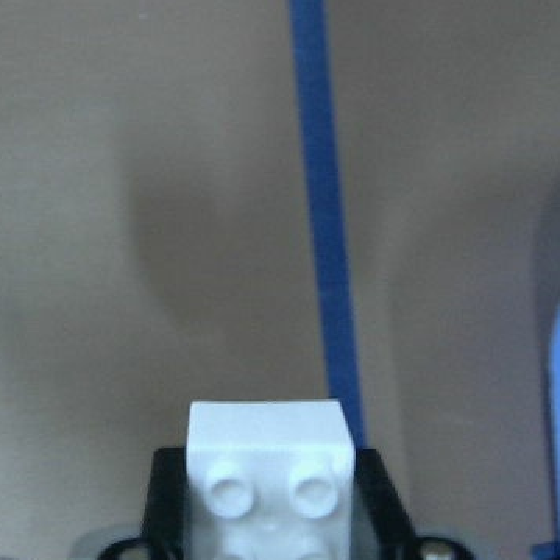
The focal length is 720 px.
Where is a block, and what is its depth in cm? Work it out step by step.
Position in the image: (267, 464)
Endpoints: (191, 496), (351, 496)
Size in pixels = 351 − 191 = 160 px
Real size ≈ 2.9 cm
Distance = focal length × real size / size in pixels = 720 × 2.9 / 160 = 13.1 cm
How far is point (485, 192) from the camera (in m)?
0.214
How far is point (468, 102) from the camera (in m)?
0.210
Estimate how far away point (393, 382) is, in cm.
22.6
